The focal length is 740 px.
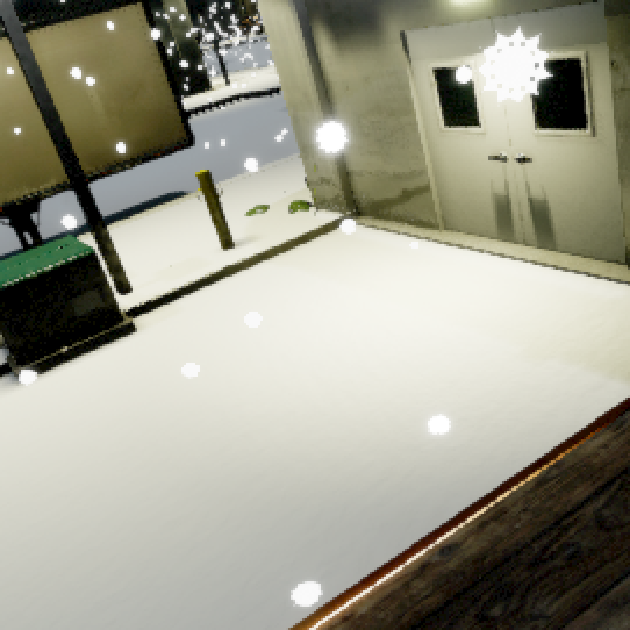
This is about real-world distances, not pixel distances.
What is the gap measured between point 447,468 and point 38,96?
7207 mm

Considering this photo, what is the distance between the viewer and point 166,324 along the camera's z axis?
9.58m

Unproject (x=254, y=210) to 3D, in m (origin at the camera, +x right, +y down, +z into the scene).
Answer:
(-0.98, -1.73, 12.82)

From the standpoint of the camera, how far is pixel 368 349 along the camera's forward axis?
7.34 meters

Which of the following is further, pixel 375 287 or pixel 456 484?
pixel 375 287

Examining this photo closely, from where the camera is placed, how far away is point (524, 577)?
144 centimetres

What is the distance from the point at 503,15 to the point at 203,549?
5851 millimetres

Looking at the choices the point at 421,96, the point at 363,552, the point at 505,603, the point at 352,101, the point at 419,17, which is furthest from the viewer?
the point at 352,101

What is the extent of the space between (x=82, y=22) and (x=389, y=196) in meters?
6.95

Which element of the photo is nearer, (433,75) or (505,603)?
(505,603)

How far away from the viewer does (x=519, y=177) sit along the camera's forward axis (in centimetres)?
824

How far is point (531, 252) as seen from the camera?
838cm

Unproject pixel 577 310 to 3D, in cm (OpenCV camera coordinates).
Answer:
(249, -4, 689)

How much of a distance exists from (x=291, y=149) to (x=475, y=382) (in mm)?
13548

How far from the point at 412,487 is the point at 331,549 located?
760 mm

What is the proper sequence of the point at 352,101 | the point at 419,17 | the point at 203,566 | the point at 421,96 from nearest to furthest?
the point at 203,566, the point at 419,17, the point at 421,96, the point at 352,101

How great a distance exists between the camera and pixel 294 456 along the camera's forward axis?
596cm

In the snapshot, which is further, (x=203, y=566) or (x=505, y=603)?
(x=203, y=566)

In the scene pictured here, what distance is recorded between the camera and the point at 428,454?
17.9ft

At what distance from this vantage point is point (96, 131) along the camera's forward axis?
14264 millimetres

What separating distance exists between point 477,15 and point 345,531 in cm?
549

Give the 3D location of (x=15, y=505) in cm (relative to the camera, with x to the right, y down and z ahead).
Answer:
(-255, 165, 648)

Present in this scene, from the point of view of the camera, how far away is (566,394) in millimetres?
5681
